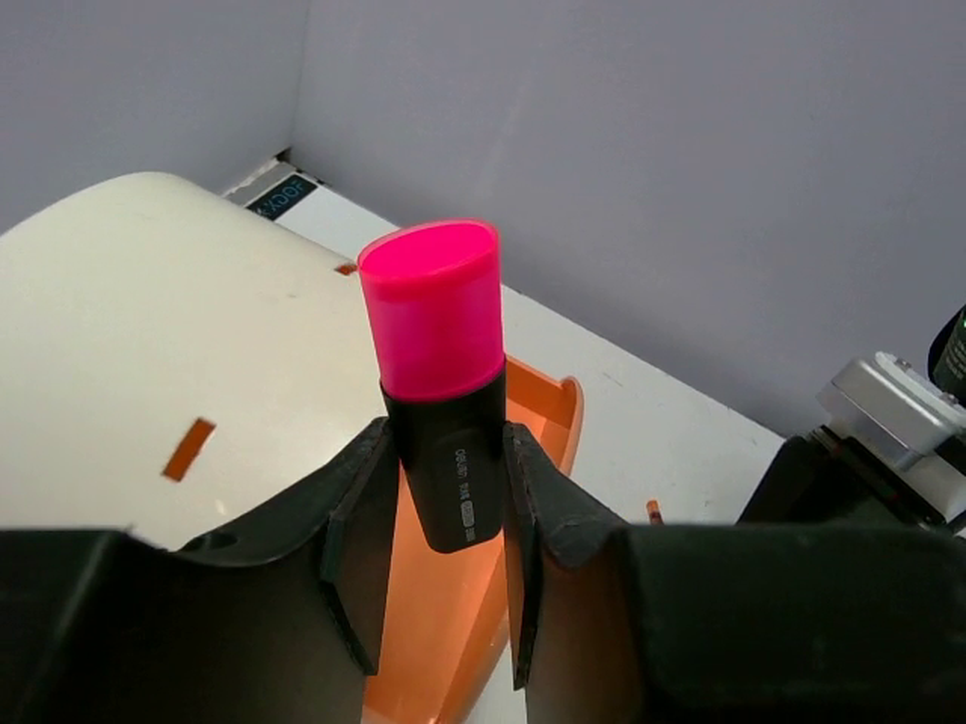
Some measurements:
Does a 1 centimeter opening suffice to grasp the pink highlighter across its width? Reply YES or NO. -> NO
